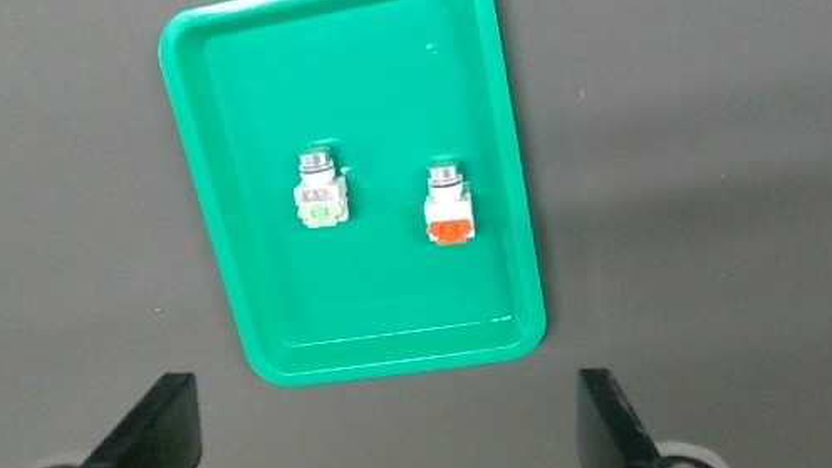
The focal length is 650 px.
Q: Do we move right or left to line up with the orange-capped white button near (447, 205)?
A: right
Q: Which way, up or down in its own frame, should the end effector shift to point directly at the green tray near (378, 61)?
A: up
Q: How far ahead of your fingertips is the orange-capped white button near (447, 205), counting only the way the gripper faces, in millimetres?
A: 350 mm
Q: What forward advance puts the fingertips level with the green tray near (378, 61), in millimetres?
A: 365 mm
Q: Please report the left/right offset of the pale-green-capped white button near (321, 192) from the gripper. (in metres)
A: 0.078 m left
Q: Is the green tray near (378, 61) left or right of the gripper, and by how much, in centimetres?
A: 3.2 cm left
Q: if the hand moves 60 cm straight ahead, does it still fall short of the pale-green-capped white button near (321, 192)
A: no
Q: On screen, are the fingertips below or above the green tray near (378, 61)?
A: below
